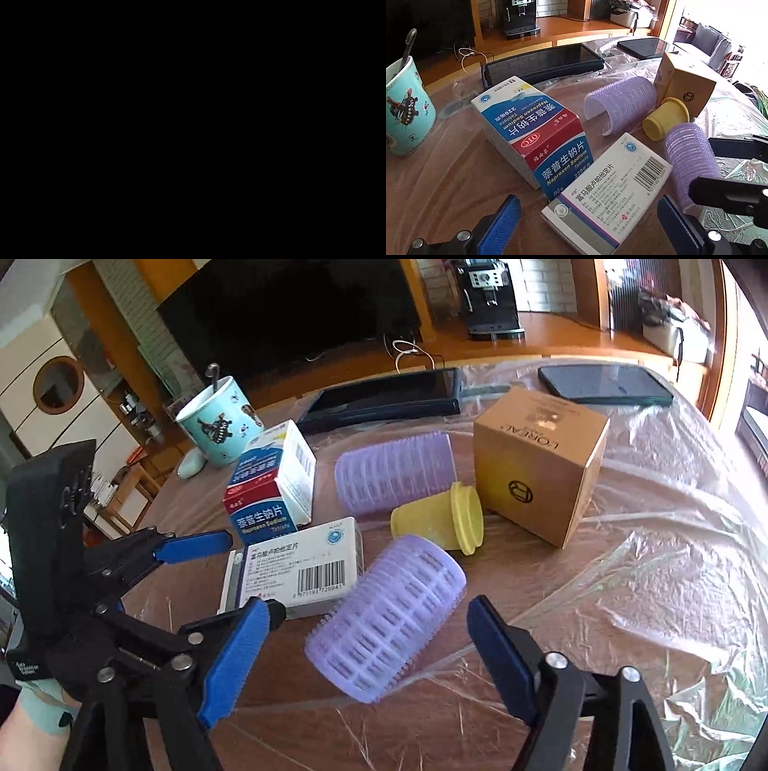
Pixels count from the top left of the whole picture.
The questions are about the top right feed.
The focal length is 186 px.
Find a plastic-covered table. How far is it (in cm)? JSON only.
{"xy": [439, 194], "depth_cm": 11.3}
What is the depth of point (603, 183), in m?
0.121
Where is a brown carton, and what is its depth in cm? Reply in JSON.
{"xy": [686, 89], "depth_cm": 17.0}
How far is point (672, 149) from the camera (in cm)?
13.8
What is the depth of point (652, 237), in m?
0.117
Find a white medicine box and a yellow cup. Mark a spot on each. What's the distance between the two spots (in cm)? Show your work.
White medicine box: pixel (608, 200), depth ≈ 11.4 cm
Yellow cup: pixel (665, 119), depth ≈ 15.4 cm
Difference across the image ≈ 8.2 cm
Depth difference = 15.4 - 11.4 = 4.0 cm
Straight-line distance = √(difference across the image² + depth difference²) = √(8.2² + 4.0²) = 9.1 cm
